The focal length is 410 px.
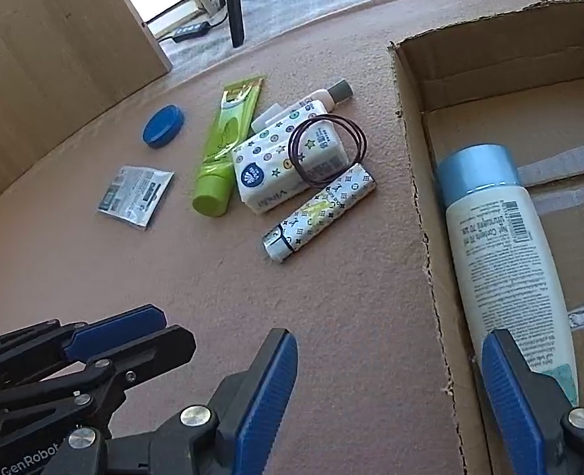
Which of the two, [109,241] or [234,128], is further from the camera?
[109,241]

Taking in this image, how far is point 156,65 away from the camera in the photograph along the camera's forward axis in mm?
486

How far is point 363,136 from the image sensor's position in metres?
0.272

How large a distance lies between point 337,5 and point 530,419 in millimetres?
433

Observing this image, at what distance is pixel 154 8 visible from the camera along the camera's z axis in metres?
0.562

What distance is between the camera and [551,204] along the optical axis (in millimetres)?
191

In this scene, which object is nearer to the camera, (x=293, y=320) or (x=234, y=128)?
(x=293, y=320)

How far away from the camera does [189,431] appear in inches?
2.98

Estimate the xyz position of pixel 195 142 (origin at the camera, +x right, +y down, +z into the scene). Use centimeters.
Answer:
(-9.5, -8.8, 37.6)

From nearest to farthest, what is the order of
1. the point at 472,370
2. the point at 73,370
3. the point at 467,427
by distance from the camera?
the point at 467,427 → the point at 472,370 → the point at 73,370

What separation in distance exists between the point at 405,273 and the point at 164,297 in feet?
0.609

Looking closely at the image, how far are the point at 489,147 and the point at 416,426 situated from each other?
150 millimetres

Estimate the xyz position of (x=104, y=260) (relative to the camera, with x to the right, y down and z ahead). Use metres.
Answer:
(-0.184, 0.022, 0.367)

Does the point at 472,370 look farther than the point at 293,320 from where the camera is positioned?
No

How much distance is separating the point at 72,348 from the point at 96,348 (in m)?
0.013

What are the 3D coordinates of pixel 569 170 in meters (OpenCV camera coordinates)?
(0.156, -0.039, 0.191)

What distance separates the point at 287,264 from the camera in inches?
10.34

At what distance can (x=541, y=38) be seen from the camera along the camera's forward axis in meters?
0.197

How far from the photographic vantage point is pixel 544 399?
0.072 m

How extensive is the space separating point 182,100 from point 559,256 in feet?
1.317

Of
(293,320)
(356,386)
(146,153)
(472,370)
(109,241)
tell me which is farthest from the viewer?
(146,153)

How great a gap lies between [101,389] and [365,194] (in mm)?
187

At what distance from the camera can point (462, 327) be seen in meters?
0.171
